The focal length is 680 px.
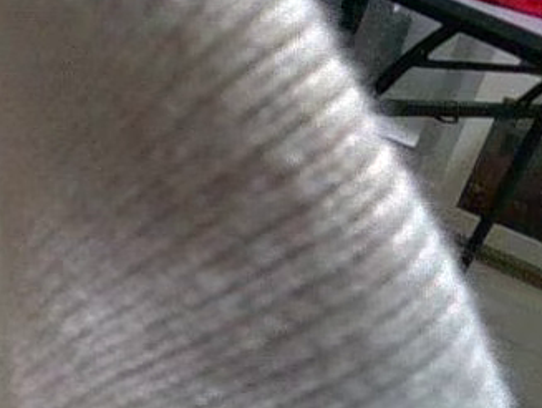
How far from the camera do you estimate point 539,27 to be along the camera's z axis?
2.574 feet

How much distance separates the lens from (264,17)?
7.5 cm

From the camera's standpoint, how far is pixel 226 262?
3.20 inches

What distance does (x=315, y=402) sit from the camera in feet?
0.263

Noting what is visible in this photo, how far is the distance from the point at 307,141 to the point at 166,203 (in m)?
0.020

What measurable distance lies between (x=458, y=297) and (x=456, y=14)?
796mm

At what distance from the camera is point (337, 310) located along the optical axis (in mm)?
78

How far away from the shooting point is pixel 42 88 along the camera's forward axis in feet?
0.297

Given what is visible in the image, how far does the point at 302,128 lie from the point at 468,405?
0.039 metres

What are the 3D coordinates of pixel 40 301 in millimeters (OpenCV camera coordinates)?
(-34, 14, 97)

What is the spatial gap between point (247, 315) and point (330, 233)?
15 mm

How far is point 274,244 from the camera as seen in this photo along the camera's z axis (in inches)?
3.08

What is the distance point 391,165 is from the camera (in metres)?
0.079

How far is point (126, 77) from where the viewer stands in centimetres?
8.1

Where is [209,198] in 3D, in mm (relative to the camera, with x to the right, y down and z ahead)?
(-7, -1, 80)

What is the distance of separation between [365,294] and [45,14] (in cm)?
5.3

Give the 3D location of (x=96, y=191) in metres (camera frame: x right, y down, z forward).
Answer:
(-0.023, -0.002, 0.089)
